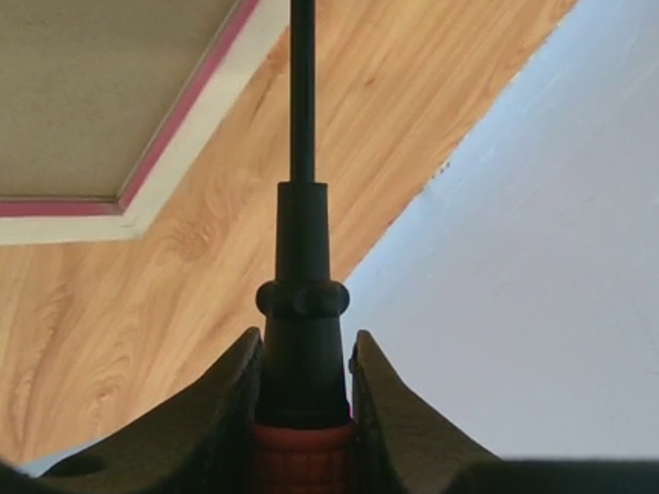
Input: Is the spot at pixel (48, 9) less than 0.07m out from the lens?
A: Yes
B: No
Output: B
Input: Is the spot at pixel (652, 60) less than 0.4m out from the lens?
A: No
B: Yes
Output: B
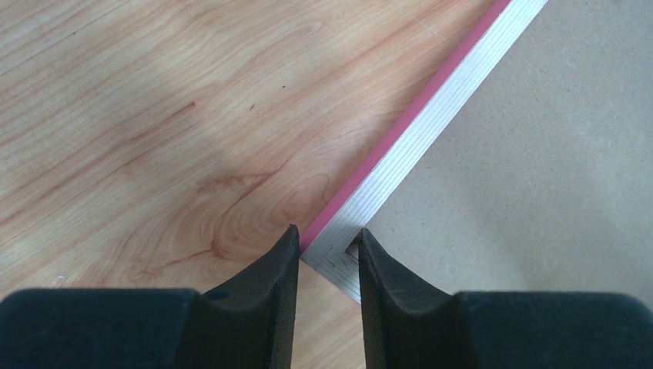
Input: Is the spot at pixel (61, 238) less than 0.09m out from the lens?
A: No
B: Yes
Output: A
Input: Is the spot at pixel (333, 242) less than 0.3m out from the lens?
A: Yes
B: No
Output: A
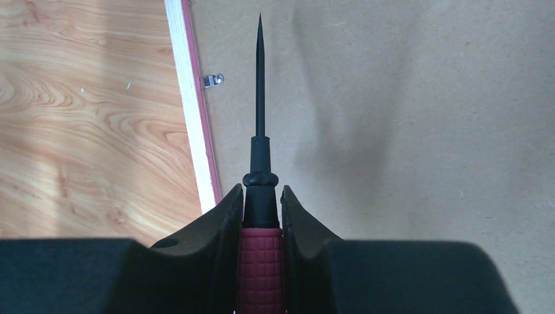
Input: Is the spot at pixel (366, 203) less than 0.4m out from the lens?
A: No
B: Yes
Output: B
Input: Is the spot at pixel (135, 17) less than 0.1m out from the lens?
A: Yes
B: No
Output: B
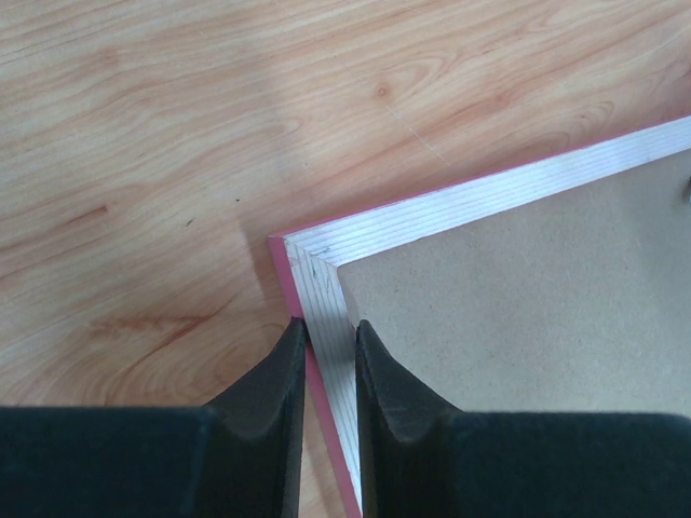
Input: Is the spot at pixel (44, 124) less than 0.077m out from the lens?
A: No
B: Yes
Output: A
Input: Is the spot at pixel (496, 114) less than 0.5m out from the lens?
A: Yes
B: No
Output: A
